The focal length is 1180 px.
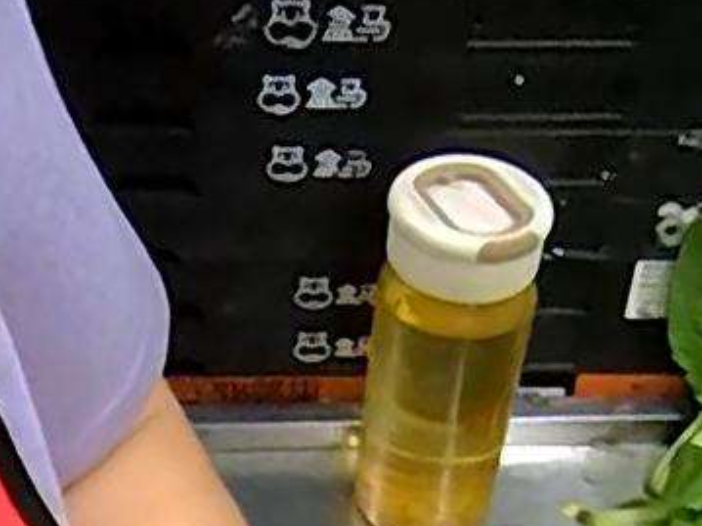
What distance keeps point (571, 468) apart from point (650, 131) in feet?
0.644

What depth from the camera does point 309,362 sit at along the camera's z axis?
660 millimetres

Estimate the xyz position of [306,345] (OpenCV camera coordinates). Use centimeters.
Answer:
(-2.5, 4.6, 65.2)

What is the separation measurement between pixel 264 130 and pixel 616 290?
21.5 centimetres

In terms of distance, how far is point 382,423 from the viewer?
61.2 centimetres

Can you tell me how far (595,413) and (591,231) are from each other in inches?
4.63

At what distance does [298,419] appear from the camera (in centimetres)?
66.8

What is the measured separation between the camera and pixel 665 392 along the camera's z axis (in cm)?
68.3

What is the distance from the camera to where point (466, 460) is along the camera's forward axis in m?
0.608

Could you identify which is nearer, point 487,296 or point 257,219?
point 487,296

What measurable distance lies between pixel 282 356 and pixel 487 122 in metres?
0.177

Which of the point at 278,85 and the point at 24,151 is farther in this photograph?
the point at 278,85

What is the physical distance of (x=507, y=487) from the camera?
2.164 feet

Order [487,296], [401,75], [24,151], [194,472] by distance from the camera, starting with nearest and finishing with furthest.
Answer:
[24,151] → [194,472] → [487,296] → [401,75]

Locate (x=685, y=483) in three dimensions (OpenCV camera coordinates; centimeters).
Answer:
(16.1, 10.7, 57.4)

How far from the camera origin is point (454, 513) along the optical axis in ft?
2.039

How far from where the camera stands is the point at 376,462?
2.041 ft

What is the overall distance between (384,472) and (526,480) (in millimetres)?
89

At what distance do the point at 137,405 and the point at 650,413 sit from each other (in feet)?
1.304

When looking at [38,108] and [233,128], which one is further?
[233,128]

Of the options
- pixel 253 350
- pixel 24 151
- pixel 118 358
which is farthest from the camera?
pixel 253 350

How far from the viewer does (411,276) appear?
0.519m

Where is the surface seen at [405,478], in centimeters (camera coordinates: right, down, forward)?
(2.9, 11.3, 61.8)
